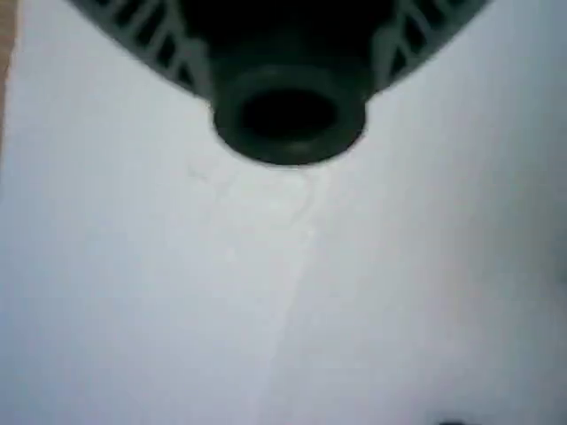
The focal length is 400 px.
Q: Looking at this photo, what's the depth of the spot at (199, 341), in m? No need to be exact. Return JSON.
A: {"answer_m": 0.26}
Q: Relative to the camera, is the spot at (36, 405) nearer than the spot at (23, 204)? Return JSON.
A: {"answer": true}
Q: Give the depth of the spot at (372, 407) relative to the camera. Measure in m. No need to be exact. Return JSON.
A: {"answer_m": 0.27}
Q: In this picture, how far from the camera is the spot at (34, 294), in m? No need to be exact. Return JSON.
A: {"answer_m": 0.25}
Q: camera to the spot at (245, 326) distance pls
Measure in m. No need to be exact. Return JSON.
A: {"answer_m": 0.27}
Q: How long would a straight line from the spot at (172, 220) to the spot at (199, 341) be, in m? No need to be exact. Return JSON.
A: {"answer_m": 0.09}
